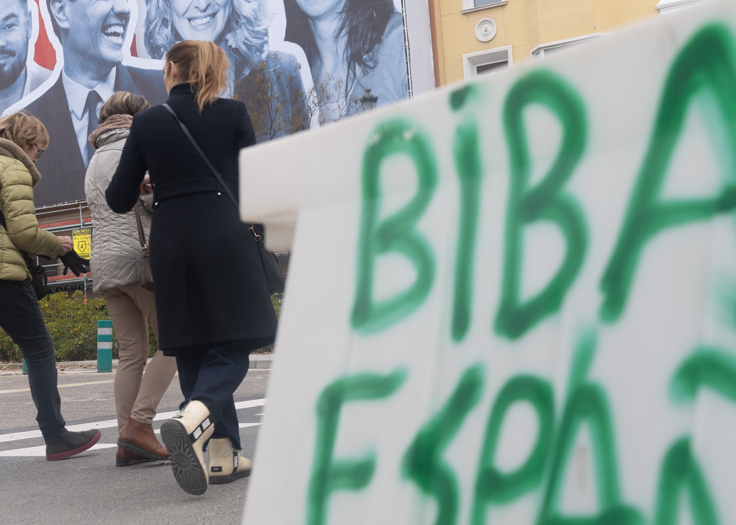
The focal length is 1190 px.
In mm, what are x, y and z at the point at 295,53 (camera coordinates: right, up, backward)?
(-1992, 5879, -34241)

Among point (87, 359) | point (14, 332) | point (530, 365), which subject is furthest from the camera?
point (87, 359)

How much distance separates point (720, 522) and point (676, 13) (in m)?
0.54

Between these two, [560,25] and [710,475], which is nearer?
[710,475]

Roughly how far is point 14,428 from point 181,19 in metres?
29.7

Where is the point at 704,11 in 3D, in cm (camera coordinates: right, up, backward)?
(36, 27, -124)

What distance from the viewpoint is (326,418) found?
5.69 feet

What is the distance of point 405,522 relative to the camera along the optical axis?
1538 mm

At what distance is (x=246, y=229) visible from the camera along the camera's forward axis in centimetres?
495

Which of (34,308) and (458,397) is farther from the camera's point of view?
(34,308)

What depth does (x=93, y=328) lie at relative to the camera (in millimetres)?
20877

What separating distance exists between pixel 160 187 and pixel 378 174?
3.31 metres

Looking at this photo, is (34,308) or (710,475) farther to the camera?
(34,308)

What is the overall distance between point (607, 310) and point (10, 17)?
142 feet

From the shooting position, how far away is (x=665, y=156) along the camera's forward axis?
4.20ft

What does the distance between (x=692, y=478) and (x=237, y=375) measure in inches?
148

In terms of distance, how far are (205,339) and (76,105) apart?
3663 centimetres

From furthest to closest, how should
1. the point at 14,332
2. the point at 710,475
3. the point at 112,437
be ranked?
1. the point at 112,437
2. the point at 14,332
3. the point at 710,475

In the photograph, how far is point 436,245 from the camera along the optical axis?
162cm

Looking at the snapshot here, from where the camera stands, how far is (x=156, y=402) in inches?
229

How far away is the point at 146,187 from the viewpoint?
18.1 ft

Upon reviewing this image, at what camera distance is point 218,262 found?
15.8ft

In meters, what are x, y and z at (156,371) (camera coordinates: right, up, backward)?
(-0.95, -0.50, -5.52)
